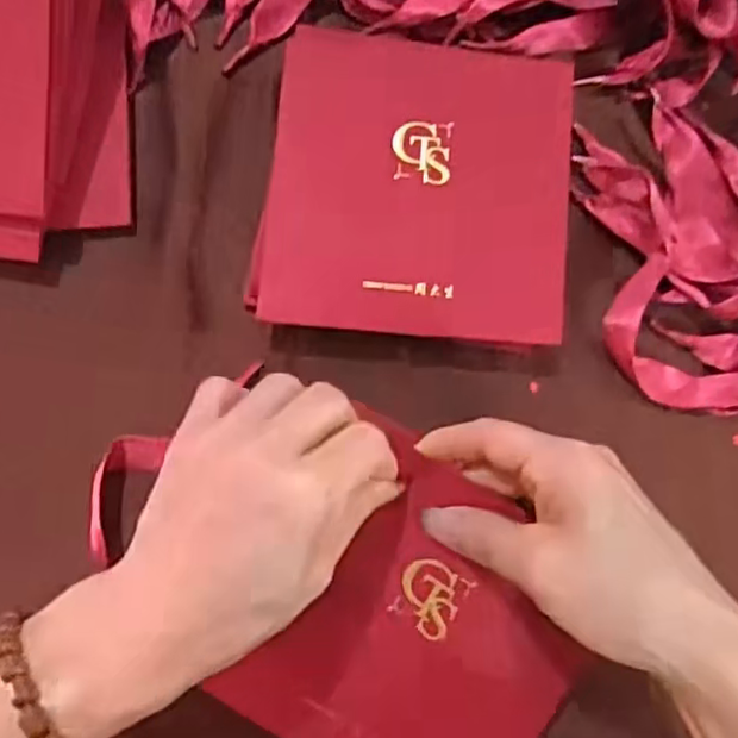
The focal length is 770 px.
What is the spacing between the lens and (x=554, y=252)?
1.171 feet

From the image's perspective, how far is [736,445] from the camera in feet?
1.21

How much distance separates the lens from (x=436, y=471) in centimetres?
31.3

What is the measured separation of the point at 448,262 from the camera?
35.6 centimetres

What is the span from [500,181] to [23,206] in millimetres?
219

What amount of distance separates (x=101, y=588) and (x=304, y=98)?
0.770 ft

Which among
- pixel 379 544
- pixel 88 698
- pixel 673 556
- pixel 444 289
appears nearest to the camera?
pixel 88 698

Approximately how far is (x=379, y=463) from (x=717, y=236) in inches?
9.00

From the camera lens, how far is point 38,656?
0.25m

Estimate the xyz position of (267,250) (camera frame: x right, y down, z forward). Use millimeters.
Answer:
(-47, -54, 352)

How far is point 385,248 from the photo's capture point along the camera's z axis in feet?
1.17

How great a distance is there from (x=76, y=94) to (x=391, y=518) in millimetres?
244

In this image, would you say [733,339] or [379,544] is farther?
[733,339]

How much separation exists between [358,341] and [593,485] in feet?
0.47

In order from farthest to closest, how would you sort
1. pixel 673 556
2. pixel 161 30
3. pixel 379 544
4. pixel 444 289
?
pixel 161 30 > pixel 444 289 > pixel 379 544 > pixel 673 556

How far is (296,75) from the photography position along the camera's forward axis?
365 mm

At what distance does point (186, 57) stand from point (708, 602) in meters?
0.35

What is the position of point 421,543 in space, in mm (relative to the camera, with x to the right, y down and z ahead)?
(22, 72, 318)

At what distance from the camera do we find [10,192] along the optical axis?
346 mm

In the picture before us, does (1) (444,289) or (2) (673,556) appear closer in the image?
(2) (673,556)

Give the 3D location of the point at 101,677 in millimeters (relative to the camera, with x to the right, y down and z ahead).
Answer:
(-83, 96, 238)
